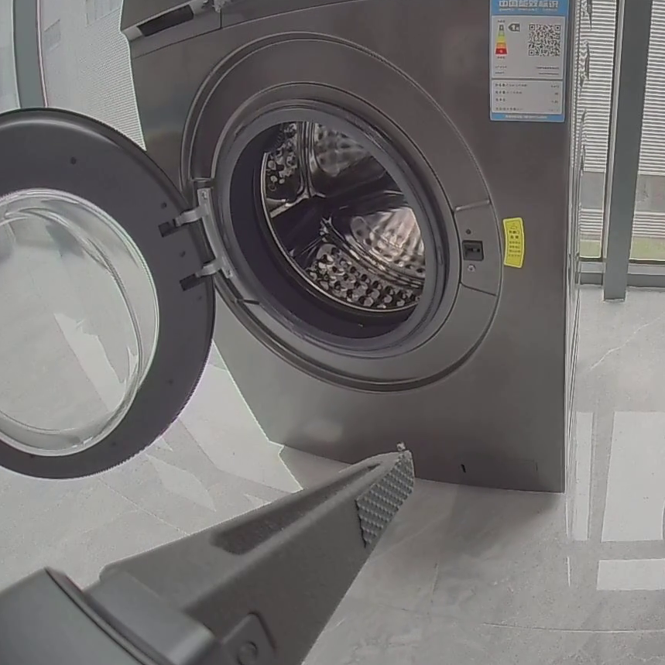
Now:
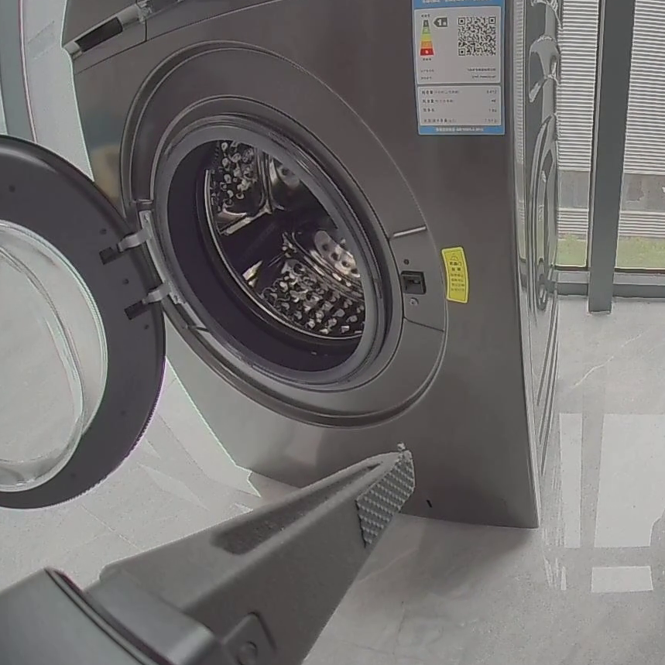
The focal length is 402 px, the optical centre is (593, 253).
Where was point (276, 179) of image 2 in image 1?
[316, 167]
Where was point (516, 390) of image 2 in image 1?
[558, 350]
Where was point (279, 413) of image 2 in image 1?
[324, 381]
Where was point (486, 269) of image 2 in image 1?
[540, 238]
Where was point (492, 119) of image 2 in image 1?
[554, 109]
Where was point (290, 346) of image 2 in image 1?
[339, 318]
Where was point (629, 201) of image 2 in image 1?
[638, 200]
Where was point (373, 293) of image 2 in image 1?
[434, 260]
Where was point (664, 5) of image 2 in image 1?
out of view
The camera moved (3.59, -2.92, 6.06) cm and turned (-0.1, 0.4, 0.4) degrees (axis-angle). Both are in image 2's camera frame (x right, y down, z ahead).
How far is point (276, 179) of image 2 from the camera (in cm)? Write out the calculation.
Same point in image 1: (316, 167)
Lens distortion: too large to triangulate
Depth by eye ~ 61.7 cm
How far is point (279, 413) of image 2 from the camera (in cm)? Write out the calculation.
Same point in image 1: (324, 381)
Lens distortion: too large to triangulate
Depth by eye ~ 44.4 cm
